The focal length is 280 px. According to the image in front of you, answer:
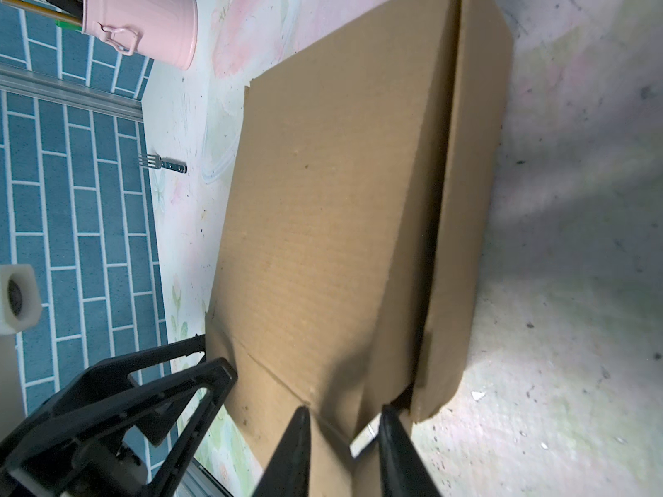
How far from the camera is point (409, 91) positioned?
0.10 metres

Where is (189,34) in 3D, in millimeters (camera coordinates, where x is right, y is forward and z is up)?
(-194, 404, 273)

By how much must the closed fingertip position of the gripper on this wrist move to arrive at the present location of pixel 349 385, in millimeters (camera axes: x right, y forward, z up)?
(5, 3, 10)

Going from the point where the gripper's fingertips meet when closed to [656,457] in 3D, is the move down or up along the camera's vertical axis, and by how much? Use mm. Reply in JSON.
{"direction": "down", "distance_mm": 18}

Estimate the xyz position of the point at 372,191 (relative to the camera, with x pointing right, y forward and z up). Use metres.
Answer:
(0.016, 0.105, 0.019)

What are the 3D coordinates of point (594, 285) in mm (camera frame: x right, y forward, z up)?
(107, 110, -14)

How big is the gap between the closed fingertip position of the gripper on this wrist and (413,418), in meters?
0.04

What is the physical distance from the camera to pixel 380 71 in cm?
11.2

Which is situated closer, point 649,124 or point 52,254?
point 649,124

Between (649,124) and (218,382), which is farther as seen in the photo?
(218,382)

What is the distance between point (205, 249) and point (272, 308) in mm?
326

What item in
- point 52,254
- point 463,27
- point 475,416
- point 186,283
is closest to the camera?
point 463,27

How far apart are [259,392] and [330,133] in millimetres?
119

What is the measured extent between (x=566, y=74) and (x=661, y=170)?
5.0 cm

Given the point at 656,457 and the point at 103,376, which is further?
the point at 103,376

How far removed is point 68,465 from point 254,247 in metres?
0.11

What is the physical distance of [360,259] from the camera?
0.340ft

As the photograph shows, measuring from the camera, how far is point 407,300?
103 mm

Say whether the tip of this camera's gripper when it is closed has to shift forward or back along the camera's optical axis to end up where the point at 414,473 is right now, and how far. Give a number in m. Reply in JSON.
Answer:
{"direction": "back", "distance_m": 0.029}

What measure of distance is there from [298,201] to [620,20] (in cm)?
14.0

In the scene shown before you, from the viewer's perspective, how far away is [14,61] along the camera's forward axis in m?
0.56

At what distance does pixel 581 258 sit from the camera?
0.370ft

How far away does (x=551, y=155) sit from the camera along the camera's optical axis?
12.0cm

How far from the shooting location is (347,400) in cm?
9.4

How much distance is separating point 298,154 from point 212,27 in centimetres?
34.1

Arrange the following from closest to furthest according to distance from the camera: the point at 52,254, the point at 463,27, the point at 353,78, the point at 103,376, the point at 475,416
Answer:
the point at 463,27, the point at 353,78, the point at 475,416, the point at 103,376, the point at 52,254

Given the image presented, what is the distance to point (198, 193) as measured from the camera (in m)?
0.43
